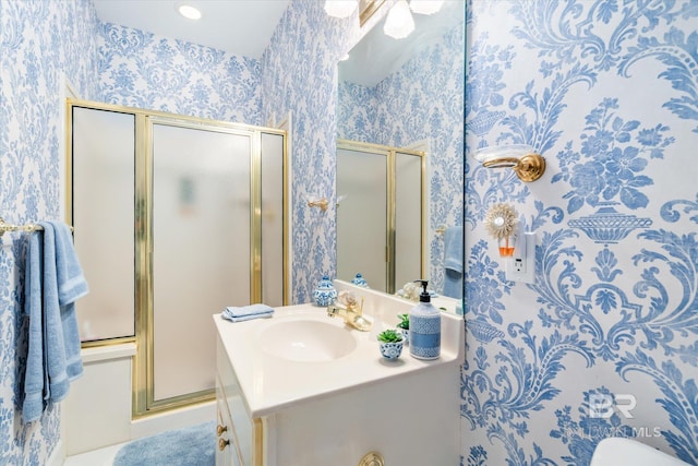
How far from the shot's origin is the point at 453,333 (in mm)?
846

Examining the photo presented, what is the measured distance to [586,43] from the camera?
0.59 metres

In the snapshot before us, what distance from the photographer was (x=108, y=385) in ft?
5.57

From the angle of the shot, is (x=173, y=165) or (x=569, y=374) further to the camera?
(x=173, y=165)

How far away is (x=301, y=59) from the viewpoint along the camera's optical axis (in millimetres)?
1916

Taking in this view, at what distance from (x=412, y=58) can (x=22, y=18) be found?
4.52 feet

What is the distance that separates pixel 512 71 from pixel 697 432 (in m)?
0.74

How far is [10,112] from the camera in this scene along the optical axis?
102cm

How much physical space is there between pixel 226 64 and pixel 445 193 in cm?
276

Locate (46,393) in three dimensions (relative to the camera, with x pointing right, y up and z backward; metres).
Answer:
(-1.17, -0.62, -1.18)

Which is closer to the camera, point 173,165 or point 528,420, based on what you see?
point 528,420

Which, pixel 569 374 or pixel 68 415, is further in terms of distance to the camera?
pixel 68 415

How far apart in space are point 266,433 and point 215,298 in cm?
159

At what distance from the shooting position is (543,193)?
66cm

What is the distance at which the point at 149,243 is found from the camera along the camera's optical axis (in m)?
1.84

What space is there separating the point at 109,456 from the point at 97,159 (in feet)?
5.24

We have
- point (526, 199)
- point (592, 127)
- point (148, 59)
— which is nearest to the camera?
point (592, 127)

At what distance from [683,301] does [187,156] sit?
2.22m

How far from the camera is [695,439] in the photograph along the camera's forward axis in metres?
0.46

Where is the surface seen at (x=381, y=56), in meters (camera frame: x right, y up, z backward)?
(0.12, 0.68, -1.19)

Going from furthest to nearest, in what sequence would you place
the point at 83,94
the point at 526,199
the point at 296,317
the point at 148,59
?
1. the point at 148,59
2. the point at 83,94
3. the point at 296,317
4. the point at 526,199

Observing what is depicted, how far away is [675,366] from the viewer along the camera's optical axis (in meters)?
0.49

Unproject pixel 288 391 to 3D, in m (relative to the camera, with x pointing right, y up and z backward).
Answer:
(-0.13, -0.34, -0.65)
